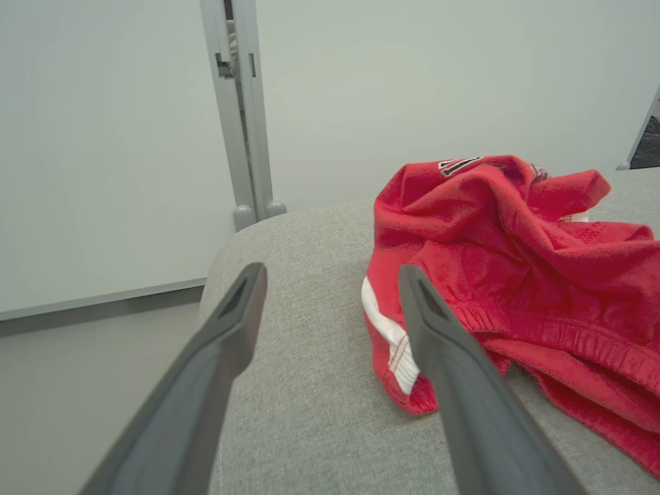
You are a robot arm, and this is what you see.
I want to know how far the spot at pixel 357,293 is from the camera. Report lengths in inches. A rough figure will do. Write numbers in words.
Answer: ten inches
Which has the larger depth value, the spot at pixel 464,439 or the grey seat at 307,411?
Answer: the grey seat at 307,411
Given the spot at pixel 407,211 and the spot at pixel 500,338, return the one closer to the camera.
Answer: the spot at pixel 500,338
checking depth order, the spot at pixel 137,236 or the spot at pixel 196,381 nearer the camera?
Answer: the spot at pixel 196,381
please estimate depth for the spot at pixel 93,397
Report lengths in inches. A rough figure will do. Write numbers in words.
Answer: twenty-three inches
Let me check the distance from the spot at pixel 357,293 to the grey seat at 307,411. Report lengths in inches. A rough figure will do. Write numbers in words.
Answer: four inches
